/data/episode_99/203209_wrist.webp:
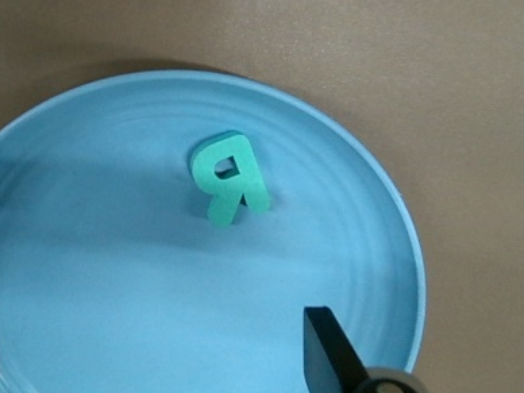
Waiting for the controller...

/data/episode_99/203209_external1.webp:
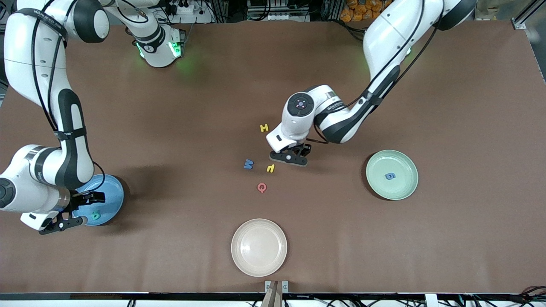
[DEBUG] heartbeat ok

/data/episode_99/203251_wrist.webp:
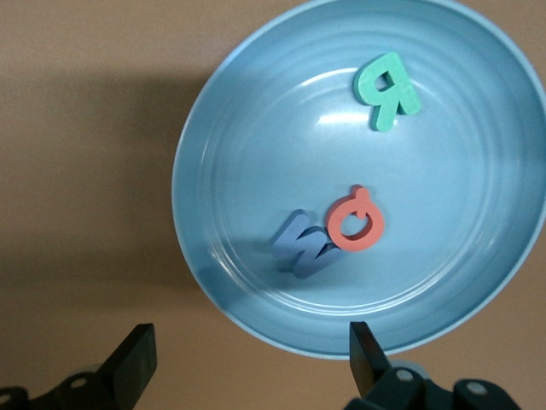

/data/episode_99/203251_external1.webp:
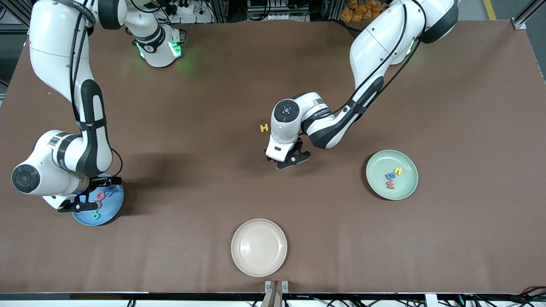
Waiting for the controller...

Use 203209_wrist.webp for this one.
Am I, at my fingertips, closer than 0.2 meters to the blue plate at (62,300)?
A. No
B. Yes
B

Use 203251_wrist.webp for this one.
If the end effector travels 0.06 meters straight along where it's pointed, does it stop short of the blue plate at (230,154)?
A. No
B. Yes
A

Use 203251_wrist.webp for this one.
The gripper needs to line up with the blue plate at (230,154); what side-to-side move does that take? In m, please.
Left: 0.013 meters.

